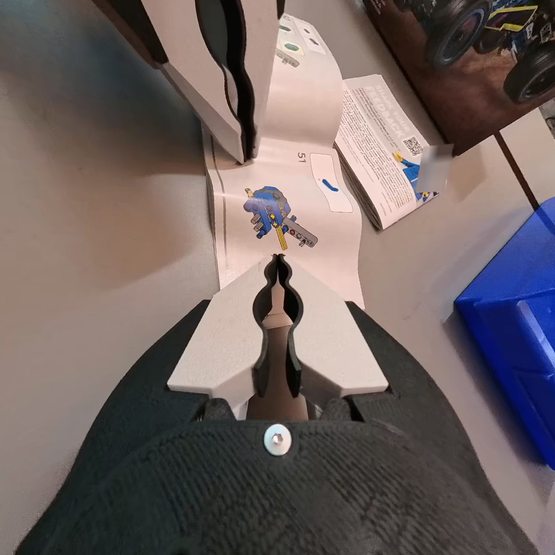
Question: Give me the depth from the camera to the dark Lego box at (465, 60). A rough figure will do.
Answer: It's roughly 21 cm from the lens.

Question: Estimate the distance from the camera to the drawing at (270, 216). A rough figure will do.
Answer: Approximately 15 cm.

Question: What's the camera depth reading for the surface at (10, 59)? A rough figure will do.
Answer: Roughly 12 cm.

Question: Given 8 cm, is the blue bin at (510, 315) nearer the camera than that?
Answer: No.

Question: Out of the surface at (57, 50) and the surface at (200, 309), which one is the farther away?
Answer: It's the surface at (57, 50).

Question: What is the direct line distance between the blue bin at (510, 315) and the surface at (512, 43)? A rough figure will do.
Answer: Estimated: 22 cm.

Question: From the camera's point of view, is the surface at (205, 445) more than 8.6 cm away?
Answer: No.

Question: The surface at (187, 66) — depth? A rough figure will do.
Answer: Close to 10 cm.

